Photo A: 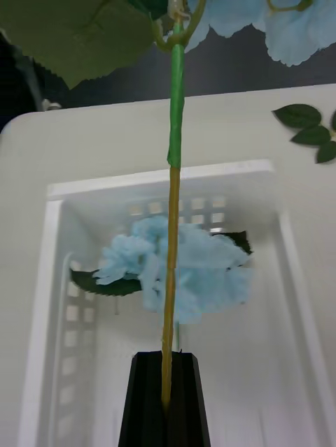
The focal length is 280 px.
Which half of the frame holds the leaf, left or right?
right
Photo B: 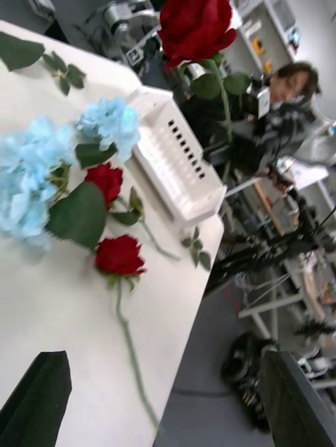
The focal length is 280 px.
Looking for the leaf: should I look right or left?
left
